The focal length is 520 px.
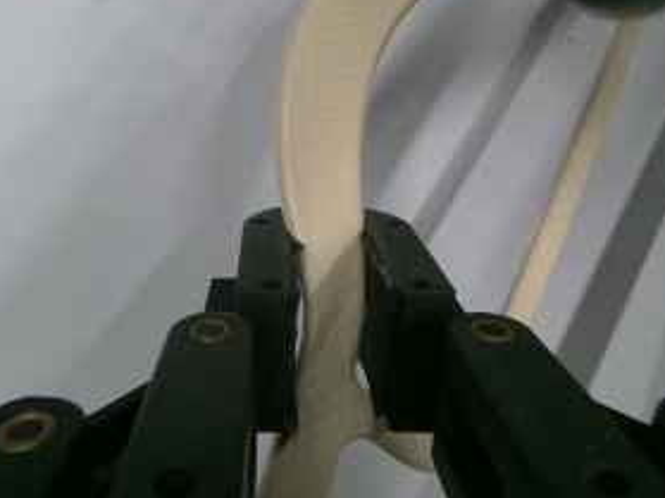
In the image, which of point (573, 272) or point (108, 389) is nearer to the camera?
point (108, 389)

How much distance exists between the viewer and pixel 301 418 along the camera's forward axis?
0.265 ft

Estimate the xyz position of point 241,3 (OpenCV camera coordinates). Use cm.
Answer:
(-2.8, -7.4, 15.5)

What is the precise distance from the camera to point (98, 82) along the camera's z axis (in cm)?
13.8

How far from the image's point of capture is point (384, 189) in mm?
152

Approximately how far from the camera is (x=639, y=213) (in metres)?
0.173

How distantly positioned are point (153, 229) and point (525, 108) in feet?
0.400

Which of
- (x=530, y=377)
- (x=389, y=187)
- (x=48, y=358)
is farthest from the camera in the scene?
(x=389, y=187)

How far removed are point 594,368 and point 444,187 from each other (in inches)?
2.68

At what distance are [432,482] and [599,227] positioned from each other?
0.308ft

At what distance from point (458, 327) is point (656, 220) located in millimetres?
137

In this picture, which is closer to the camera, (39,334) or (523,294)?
(39,334)

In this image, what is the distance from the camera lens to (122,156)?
13.5cm

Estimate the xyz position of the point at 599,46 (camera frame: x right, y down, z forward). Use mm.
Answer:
(91, -70, 185)

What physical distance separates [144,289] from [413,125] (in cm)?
9.2

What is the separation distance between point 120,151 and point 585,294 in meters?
0.140

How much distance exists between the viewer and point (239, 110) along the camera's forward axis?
0.480 ft

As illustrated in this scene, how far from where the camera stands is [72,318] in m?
0.123

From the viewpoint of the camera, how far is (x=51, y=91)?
13.4cm

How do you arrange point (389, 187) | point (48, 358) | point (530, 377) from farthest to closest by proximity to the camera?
point (389, 187), point (48, 358), point (530, 377)

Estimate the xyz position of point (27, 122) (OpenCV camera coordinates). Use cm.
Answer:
(-8.1, -3.4, 13.1)

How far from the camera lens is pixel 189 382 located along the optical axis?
2.32 inches

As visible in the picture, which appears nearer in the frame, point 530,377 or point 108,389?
point 530,377
